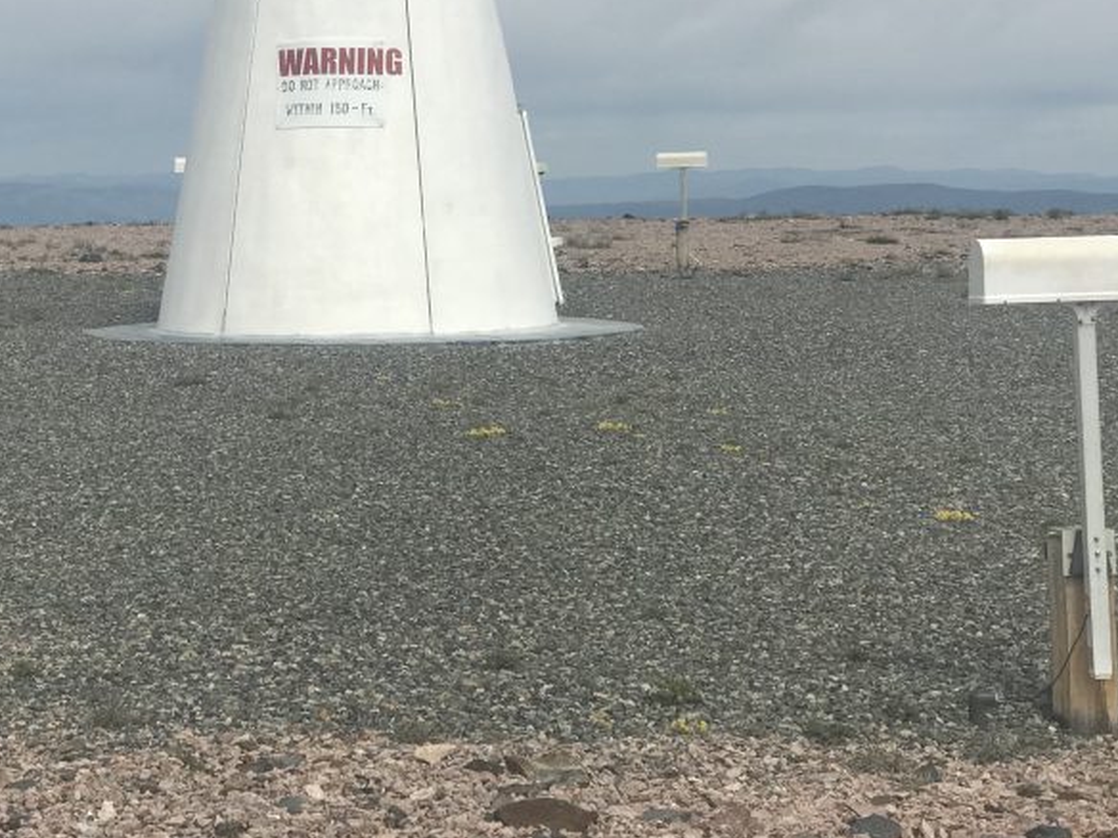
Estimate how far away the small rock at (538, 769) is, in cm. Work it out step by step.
Opposite edges: (507, 771), (581, 768)
Actual span ≈ 25.8 cm
Span in the image = √((581 − 507)² + (771 − 768)²) = 74 px
Focal length ≈ 2270 px
Distance = focal length × actual span ÷ span in the image = 2270 × 25.8 ÷ 74 = 791.4 cm
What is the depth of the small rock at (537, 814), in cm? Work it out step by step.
Opposite edges: (493, 809), (597, 820)
Actual span ≈ 33.6 cm
Span in the image = √((597 − 493)² + (820 − 809)²) = 105 px
Distance = focal length × actual span ÷ span in the image = 2270 × 33.6 ÷ 105 = 726.4 cm
